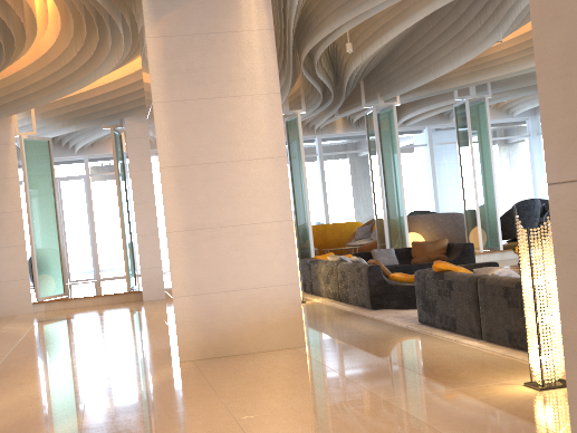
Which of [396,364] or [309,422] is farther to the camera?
[396,364]

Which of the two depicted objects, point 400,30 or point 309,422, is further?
point 400,30

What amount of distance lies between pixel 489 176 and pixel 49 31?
1059 centimetres

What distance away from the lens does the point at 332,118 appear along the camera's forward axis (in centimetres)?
2355

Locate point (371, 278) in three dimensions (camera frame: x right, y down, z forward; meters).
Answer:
(1.04, 0.78, 12.45)

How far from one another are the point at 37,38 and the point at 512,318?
8283mm

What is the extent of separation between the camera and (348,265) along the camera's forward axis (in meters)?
13.5

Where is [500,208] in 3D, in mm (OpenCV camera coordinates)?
(6064, -235, 28374)

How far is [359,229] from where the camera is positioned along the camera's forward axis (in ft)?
77.9

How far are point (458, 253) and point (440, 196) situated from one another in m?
11.7

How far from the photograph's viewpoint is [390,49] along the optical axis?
16.6 metres

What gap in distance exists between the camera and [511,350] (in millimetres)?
8000

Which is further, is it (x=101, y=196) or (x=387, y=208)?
(x=101, y=196)

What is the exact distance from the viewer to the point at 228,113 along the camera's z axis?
9.61 meters

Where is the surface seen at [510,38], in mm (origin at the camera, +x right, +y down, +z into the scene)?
(3732, -2990, 16736)

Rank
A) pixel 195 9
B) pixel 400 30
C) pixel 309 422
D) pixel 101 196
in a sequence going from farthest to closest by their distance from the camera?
pixel 101 196 → pixel 400 30 → pixel 195 9 → pixel 309 422

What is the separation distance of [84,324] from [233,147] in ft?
21.1

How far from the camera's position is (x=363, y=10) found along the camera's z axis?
1121 centimetres

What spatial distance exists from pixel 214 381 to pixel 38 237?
11.8m

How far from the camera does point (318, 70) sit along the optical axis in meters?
16.0

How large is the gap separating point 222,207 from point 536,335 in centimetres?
400

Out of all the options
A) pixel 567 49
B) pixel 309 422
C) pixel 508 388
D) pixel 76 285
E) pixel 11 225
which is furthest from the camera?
pixel 76 285

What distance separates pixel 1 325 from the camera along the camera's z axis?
1649 centimetres
